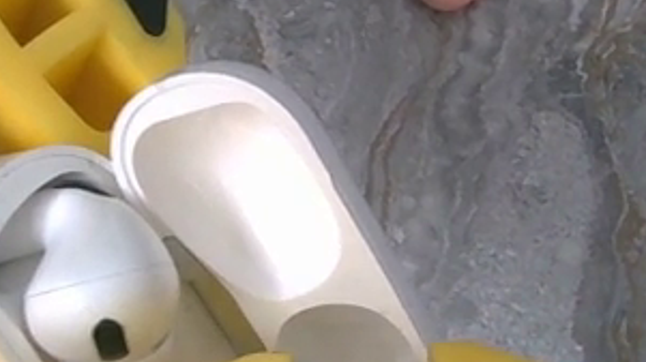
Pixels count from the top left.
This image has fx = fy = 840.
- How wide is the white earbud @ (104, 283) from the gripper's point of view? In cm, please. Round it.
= 2
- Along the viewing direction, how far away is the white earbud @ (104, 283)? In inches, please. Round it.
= 3
